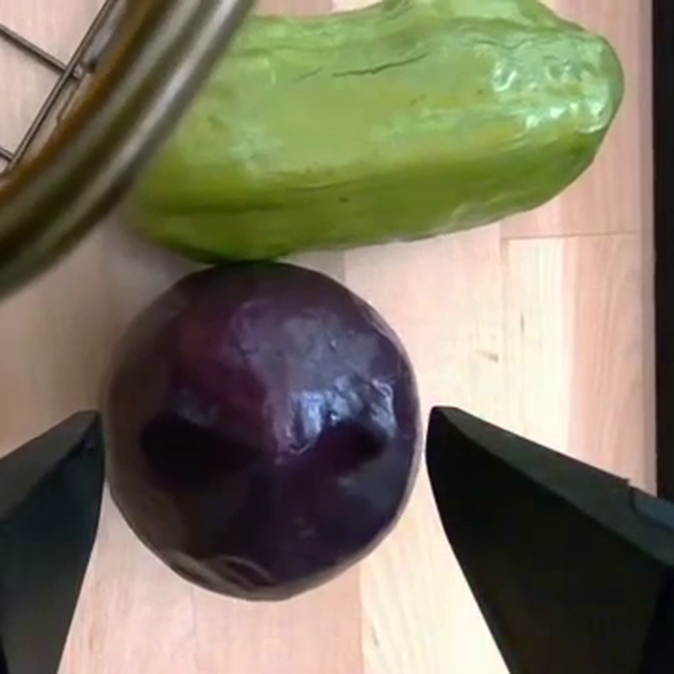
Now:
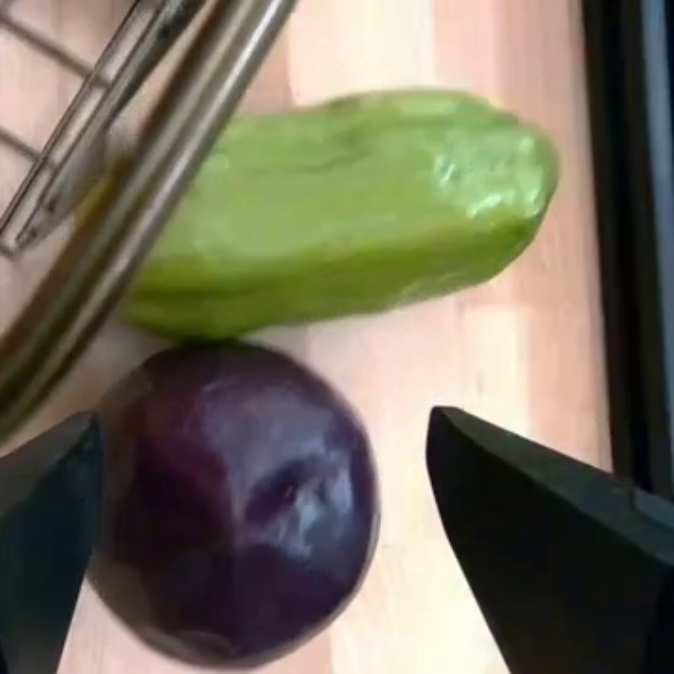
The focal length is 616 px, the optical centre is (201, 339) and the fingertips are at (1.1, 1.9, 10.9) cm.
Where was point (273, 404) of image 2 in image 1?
[315, 324]
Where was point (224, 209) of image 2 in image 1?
[263, 114]
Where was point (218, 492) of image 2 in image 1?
[255, 414]
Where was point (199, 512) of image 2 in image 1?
[234, 434]
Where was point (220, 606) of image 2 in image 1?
[255, 532]
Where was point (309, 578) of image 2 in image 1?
[347, 506]
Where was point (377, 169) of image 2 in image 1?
[430, 74]
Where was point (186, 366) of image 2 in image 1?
[221, 283]
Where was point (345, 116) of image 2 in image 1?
[397, 16]
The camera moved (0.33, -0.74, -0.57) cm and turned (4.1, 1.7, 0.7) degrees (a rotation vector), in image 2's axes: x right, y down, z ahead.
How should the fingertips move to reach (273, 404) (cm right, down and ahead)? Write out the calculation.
Match in image 1: (315, 324)
Lens distortion: small
With the camera's turn undone = (315, 324) rotated by (-4.1, -1.7, -0.7) degrees = (296, 367)
Shift in y = 367 - 404 = -37 px
Pixels from centre = 367 - 339 = 28 px
Depth = (focal length · move down - pixels from centre · move ahead) / shift = (616 · (-0.74) - 28 · (-0.57)) / (-37) = (-455.84 - (-15.96)) / (-37) = -439.88 / (-37) = 11.9 cm
Right of the camera = (x - centre x) · depth / focal length = (273 - 201) · 11.9 / 616 = 1.4 cm
Down from the camera = (y - centre y) · depth / focal length = (404 - 339) · 11.9 / 616 = 1.3 cm
Offset = (right, down, depth) - fingertips = (1.4, 1.3, 11.9) - (1.1, 1.9, 10.9) = (0.3, -0.6, 1.0) cm
Would the fingertips close on that exact spot? maybe
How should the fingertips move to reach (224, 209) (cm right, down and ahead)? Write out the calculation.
Match in image 1: (263, 114)
Lens distortion: small
With the camera's turn undone = (263, 114) rotated by (-4.1, -1.7, -0.7) degrees = (241, 163)
Shift in y = 163 - 209 = -46 px
Pixels from centre = 163 - 339 = -176 px
Depth = (focal length · move down - pixels from centre · move ahead) / shift = (616 · (-0.74) - (-176) · (-0.57)) / (-46) = (-455.84 - 100.32) / (-46) = -556.16 / (-46) = 12.1 cm
Right of the camera = (x - centre x) · depth / focal length = (224 - 201) · 12.1 / 616 = 0.5 cm
Down from the camera = (y - centre y) · depth / focal length = (209 - 339) · 12.1 / 616 = -2.6 cm
Offset = (right, down, depth) - fingertips = (0.5, -2.6, 12.1) - (1.1, 1.9, 10.9) = (-0.6, -4.5, 1.2) cm
Would the fingertips close on that exact spot? no
